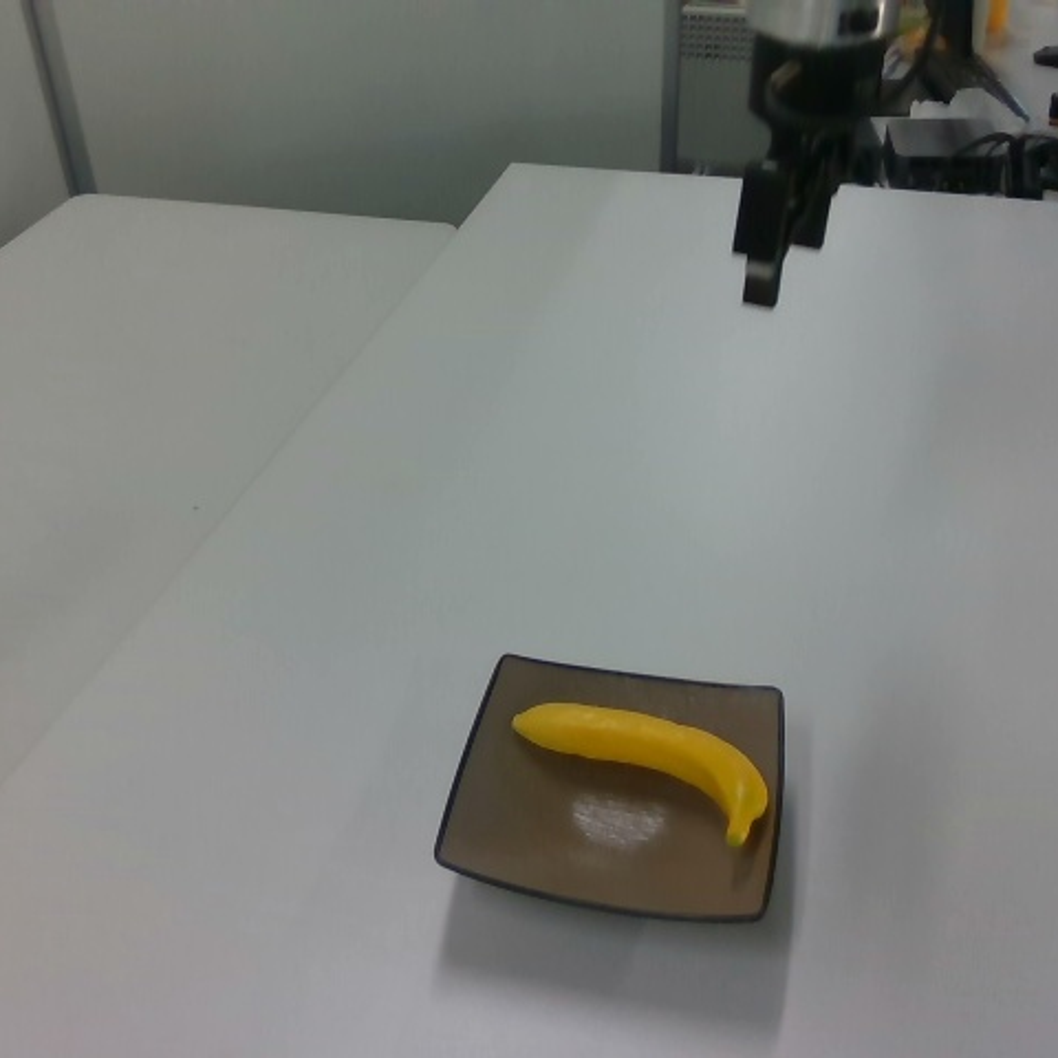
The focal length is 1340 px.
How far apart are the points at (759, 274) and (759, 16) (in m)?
0.155
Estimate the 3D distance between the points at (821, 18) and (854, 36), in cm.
2.2
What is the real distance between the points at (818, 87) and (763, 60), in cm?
3.8
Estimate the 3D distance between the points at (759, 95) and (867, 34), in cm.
7.3
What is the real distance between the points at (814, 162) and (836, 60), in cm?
6.9
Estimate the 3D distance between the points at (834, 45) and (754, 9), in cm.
5.1
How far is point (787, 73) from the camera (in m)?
0.791
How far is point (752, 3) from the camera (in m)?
0.792
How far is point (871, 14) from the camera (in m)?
0.757
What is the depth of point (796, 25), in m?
0.765
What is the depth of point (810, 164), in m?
0.833
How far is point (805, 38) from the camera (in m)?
0.767
